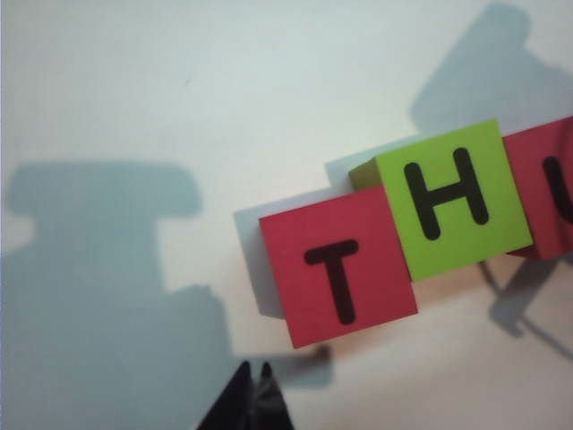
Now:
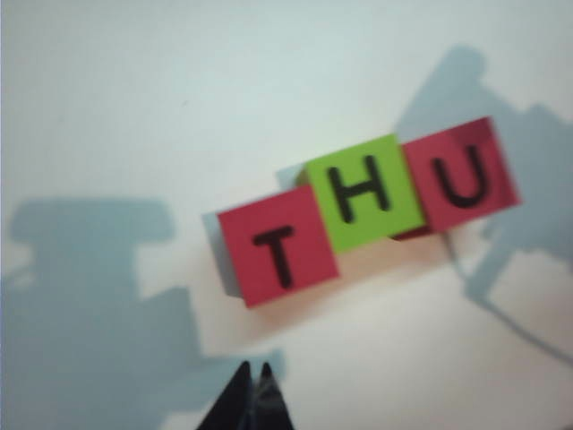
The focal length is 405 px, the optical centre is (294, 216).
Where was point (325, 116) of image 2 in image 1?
[391, 96]
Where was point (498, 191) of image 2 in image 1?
out of view
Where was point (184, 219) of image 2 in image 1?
[213, 218]
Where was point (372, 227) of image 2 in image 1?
[460, 246]
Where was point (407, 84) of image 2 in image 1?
[496, 58]
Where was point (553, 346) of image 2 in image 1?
out of view
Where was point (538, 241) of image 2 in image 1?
out of view
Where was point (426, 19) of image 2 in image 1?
out of view
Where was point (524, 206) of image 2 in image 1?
out of view
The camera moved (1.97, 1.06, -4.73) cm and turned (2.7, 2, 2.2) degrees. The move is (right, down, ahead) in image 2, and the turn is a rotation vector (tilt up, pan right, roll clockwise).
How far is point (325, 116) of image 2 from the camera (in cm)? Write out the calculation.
Match in image 1: (391, 96)
Lens distortion: small
With the camera's turn undone = (391, 96) rotated by (-2.7, -2, -2.2) degrees = (371, 114)
Parallax in x = 371 − 325 = 46 px
Pixels from centre = 371 − 294 = 77 px
Depth = (focal length × move right − pixels from centre × move ahead) / parallax = (405 × 1.97 − 77 × (-4.73)) / 46 = (797.85 − (-364.21)) / 46 = 1162.06 / 46 = 25.3 cm
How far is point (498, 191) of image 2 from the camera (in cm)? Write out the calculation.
Match in image 1: out of view, so can't triangulate
Depth ≈ 21.2 cm
